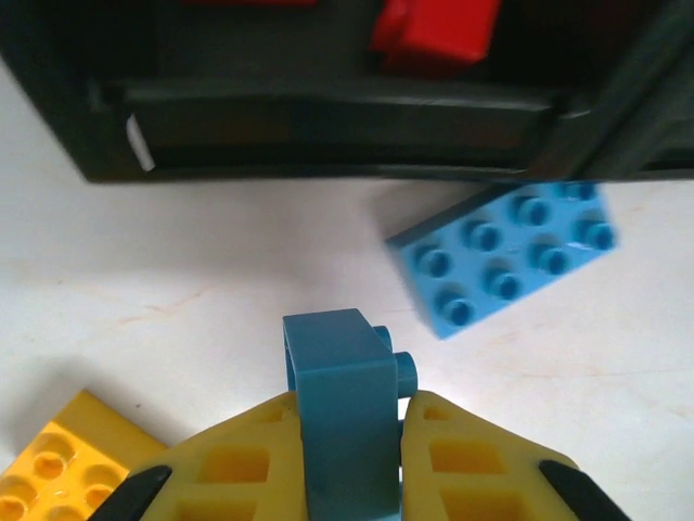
(1) From where this photo was taken, how far away is the blue brick seen at (x=338, y=375)?
Options: 0.018 m | 0.009 m | 0.038 m | 0.078 m
Solution: 0.078 m
(2) From where this photo was taken, how far away is the red brick seen at (x=434, y=27)?
Options: 0.037 m | 0.098 m | 0.060 m
Solution: 0.098 m
(3) From where this photo was taken, how far away is the spot at (x=79, y=330)?
Options: 0.215 m | 0.049 m | 0.080 m | 0.131 m
Solution: 0.131 m
(4) From where this photo was taken, how far away is the spot at (x=574, y=115)?
Options: 0.092 m | 0.046 m
Solution: 0.092 m
(5) From where this photo was taken, how far away is the spot at (x=23, y=495)?
Options: 0.052 m | 0.115 m
Solution: 0.115 m
(6) From where this photo was taken, how far away is the spot at (x=575, y=192)?
Options: 0.086 m | 0.041 m | 0.059 m | 0.123 m
Solution: 0.123 m
(7) Please verify whether the lens is less than 0.066 m from the spot at (x=240, y=330).
Options: No | Yes
Solution: No
